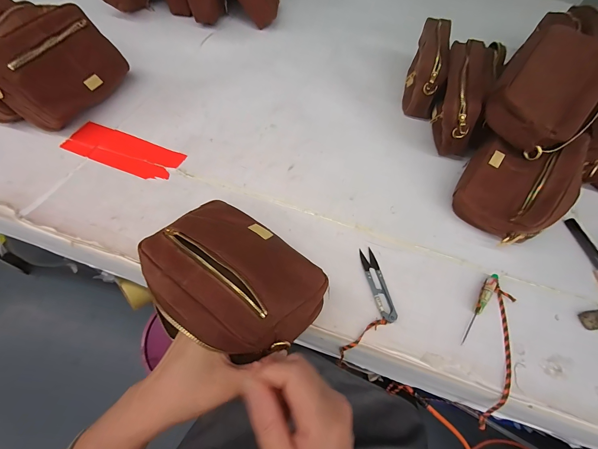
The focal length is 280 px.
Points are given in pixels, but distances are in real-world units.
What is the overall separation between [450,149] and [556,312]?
28.2 cm

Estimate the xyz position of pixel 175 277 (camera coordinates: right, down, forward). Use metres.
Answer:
(-0.113, 0.049, 0.259)

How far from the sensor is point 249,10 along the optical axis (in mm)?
680

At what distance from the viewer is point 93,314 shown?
1.311 meters

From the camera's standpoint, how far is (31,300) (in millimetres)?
1160

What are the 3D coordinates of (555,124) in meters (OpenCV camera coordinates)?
(0.365, -0.142, 0.403)

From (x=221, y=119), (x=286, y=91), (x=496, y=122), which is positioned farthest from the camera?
(x=286, y=91)

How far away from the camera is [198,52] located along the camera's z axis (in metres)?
0.654

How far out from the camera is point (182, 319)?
236 millimetres

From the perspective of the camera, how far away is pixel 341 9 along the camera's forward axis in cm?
76.7

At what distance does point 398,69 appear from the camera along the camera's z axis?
2.064ft

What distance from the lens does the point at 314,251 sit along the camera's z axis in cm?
39.5

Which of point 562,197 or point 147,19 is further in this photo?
point 147,19

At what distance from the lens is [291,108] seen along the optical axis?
22.07 inches

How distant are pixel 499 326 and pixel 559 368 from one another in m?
0.073

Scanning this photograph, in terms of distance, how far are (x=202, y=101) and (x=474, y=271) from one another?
0.556m

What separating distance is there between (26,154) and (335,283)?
51.8 cm

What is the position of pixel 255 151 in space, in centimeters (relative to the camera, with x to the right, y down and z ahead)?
(-7.5, -12.5, 48.8)

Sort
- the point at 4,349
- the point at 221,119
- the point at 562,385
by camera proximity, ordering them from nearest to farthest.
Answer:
1. the point at 562,385
2. the point at 221,119
3. the point at 4,349

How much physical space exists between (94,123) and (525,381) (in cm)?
73.4

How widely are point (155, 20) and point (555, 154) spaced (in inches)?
35.61

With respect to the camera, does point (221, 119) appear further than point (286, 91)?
No

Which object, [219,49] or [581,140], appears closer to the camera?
[581,140]
